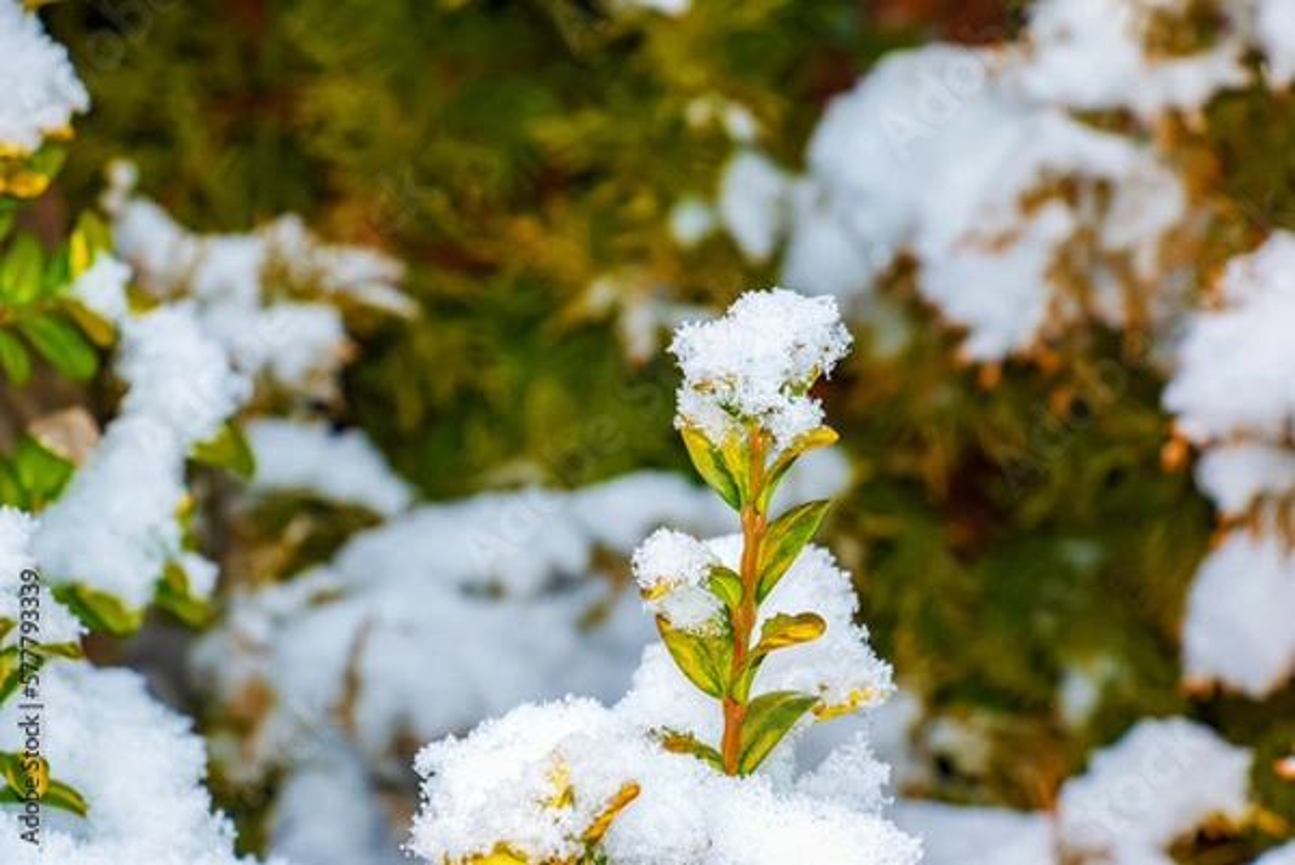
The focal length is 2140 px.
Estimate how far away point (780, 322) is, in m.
0.359
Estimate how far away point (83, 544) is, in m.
0.487
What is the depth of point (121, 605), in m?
0.485
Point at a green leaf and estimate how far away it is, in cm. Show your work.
Location: (786, 542)
Edge pixels: (756, 600), (816, 501)
Size in pixels = √((816 - 756)² + (600 - 501)²) = 116 px
Real size ≈ 2.0 cm
Depth = focal length · real size / size in pixels = 2140 · 2.0 / 116 = 36.9 cm
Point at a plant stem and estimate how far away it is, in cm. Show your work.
Location: (747, 605)
Edge pixels: (730, 773), (756, 432)
Size in pixels = √((756 - 730)² + (773 - 432)²) = 342 px
Real size ≈ 5.8 cm
Depth = focal length · real size / size in pixels = 2140 · 5.8 / 342 = 36.3 cm
